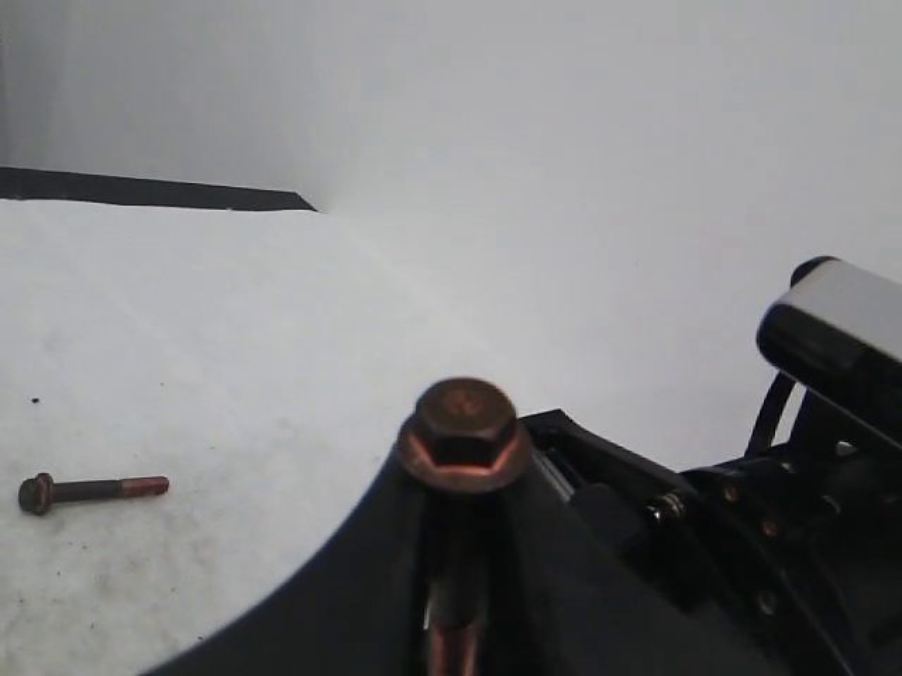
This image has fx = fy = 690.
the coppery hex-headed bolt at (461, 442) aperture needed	18 millimetres
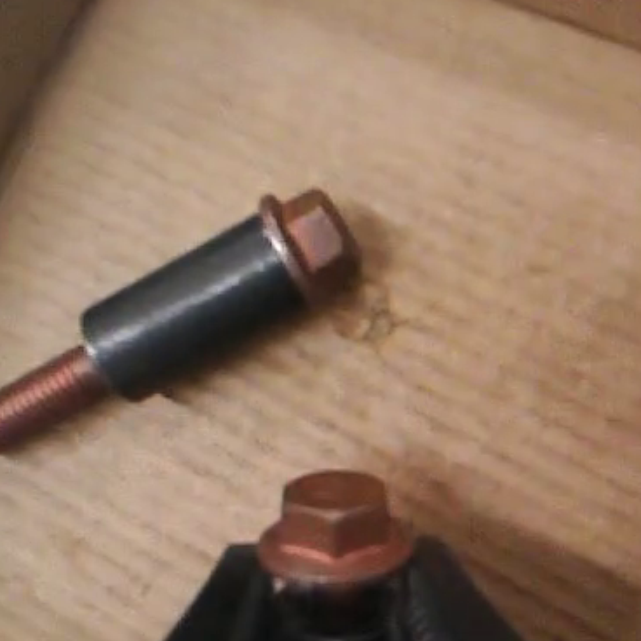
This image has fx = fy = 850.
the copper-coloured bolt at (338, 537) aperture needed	18 millimetres
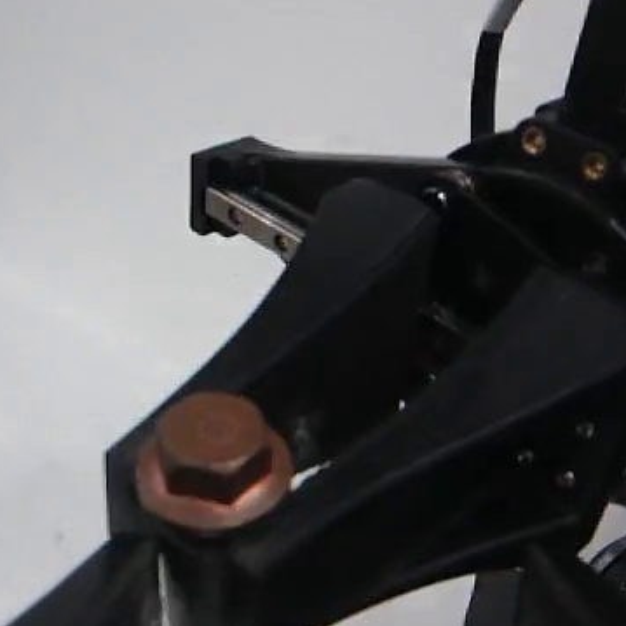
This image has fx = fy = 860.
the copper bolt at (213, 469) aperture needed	20 millimetres
